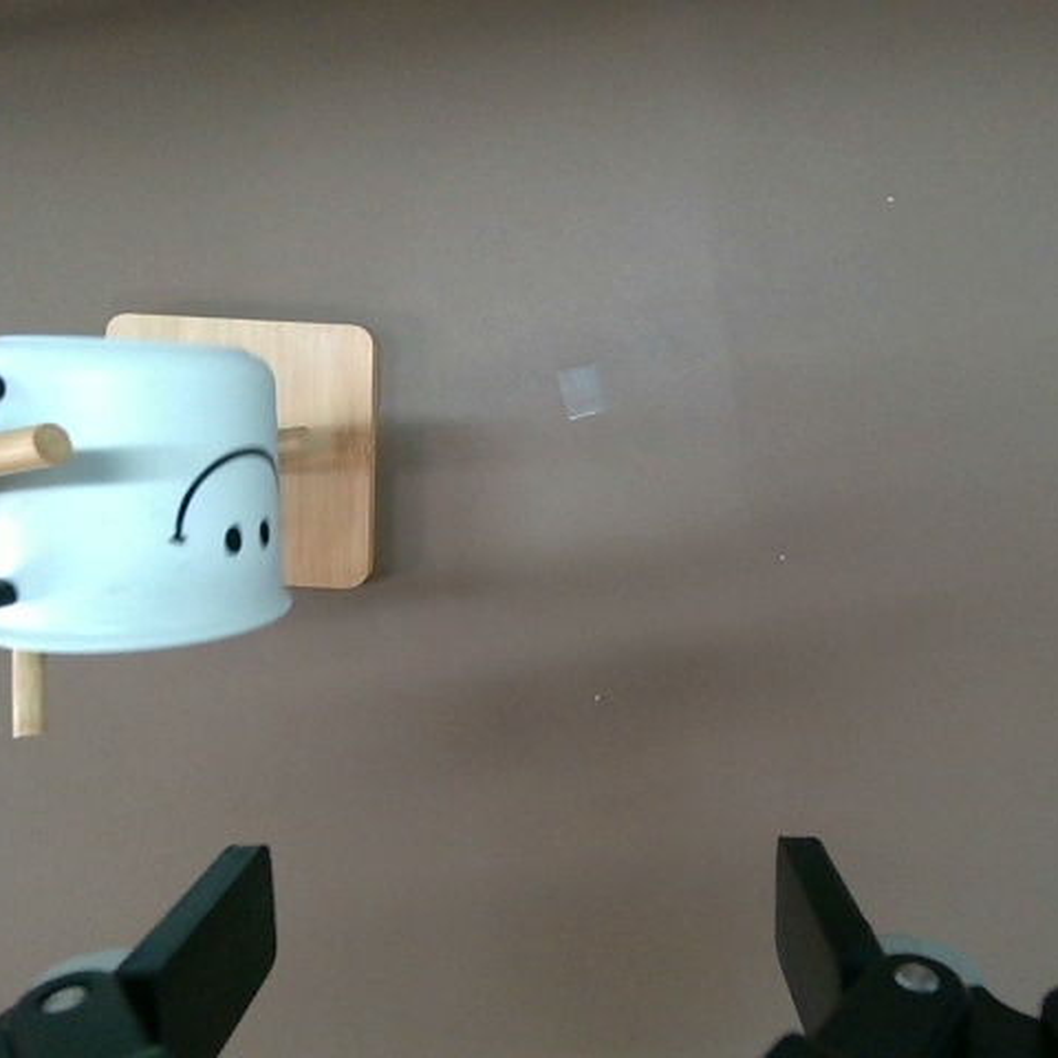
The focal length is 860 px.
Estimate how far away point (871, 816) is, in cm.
55.7
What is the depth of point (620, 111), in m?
0.502
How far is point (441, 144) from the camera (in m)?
0.504
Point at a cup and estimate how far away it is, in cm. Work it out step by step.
Position in the image: (139, 545)
Edges: (81, 338), (81, 651)
Span in the image = 651 − 338 = 313 px
Real span ≈ 8.4 cm
Depth = focal length × real span / span in the image = 860 × 8.4 / 313 = 23.1 cm
